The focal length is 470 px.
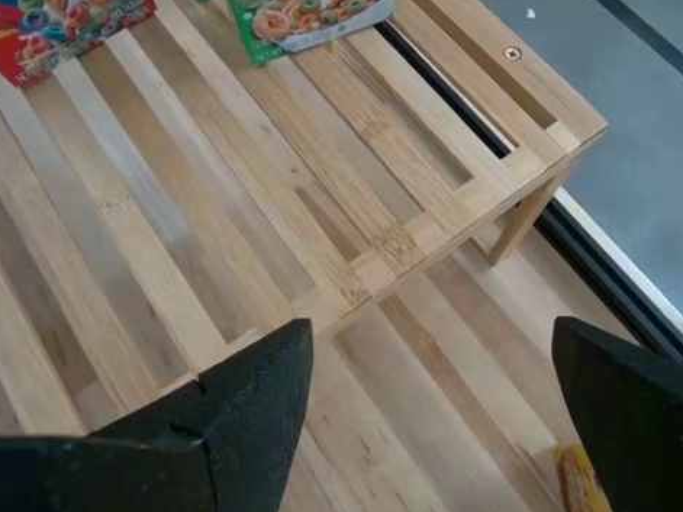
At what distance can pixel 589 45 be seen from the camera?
4.934 feet

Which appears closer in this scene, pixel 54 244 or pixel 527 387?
pixel 54 244

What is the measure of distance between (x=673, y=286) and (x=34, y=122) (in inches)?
56.73

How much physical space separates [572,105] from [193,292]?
0.607ft

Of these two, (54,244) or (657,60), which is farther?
(657,60)

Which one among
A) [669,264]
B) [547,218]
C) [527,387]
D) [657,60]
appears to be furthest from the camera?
[657,60]

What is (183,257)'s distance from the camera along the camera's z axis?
193mm

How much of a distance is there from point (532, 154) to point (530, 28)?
1.630 m

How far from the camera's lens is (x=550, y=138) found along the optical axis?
0.202m

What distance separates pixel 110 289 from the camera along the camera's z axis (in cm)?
19.0

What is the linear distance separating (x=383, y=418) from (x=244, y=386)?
0.894 feet

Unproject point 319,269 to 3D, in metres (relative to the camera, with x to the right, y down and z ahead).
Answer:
(-0.008, 0.005, 0.187)

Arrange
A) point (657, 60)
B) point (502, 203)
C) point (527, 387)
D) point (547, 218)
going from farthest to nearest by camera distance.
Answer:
point (657, 60) > point (547, 218) > point (527, 387) > point (502, 203)

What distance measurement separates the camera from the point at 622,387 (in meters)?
0.074

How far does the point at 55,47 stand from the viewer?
0.220 meters

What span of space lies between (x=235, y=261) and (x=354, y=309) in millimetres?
51

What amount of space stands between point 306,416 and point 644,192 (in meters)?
1.377

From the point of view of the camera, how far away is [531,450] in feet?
1.018

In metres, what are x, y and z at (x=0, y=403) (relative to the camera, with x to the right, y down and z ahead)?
(-0.119, 0.052, 0.179)

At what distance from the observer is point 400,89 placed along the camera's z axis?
0.215 meters

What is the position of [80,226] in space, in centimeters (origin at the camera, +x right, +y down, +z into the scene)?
(-10.4, -1.2, 20.0)

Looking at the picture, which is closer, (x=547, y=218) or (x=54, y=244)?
(x=54, y=244)

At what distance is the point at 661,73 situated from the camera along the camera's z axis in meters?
1.454
